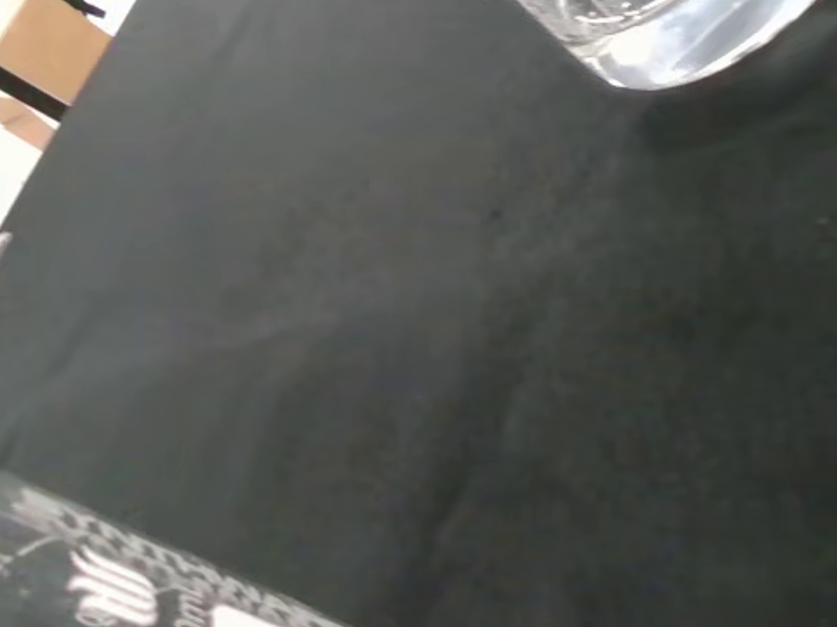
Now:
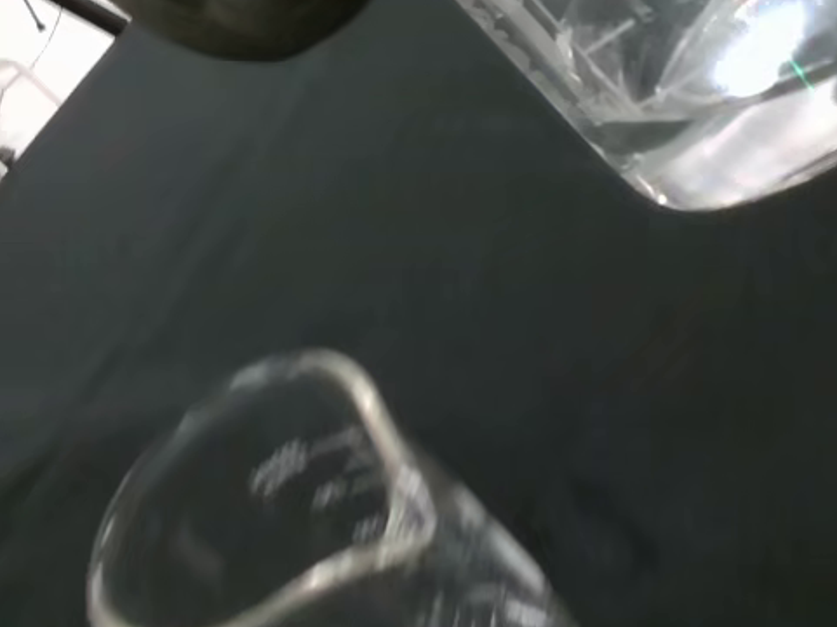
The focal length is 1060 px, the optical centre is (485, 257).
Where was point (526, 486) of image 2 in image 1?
[449, 480]
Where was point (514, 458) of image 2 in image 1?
[441, 432]
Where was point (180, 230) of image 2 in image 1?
[174, 149]
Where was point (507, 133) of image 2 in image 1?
out of view
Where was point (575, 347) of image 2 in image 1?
[540, 236]
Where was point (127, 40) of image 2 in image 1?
out of view
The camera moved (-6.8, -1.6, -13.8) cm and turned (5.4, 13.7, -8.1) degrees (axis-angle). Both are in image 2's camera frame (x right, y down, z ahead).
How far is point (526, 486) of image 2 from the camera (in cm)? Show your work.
In image 1: (449, 480)
Lens distortion: small
With the camera's turn undone = (449, 480) rotated by (-5.4, -13.7, 8.1) degrees = (143, 572)
Shift in x = 143 - 526 = -383 px
Pixels from centre = 143 - 485 = -342 px
Depth = (focal length * move right - pixels from centre * move ahead) / shift = (1060 * (-6.8) - (-342) * (-13.8)) / (-383) = (-7208 - 4719.6) / (-383) = -11927.6 / (-383) = 31.1 cm
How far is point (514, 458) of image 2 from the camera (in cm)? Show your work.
In image 1: (441, 432)
Lens distortion: small
With the camera's turn undone = (441, 432) rotated by (-5.4, -13.7, 8.1) degrees = (143, 519)
Shift in x = 143 - 514 = -371 px
Pixels from centre = 143 - 485 = -342 px
Depth = (focal length * move right - pixels from centre * move ahead) / shift = (1060 * (-6.8) - (-342) * (-13.8)) / (-371) = (-7208 - 4719.6) / (-371) = -11927.6 / (-371) = 32.1 cm
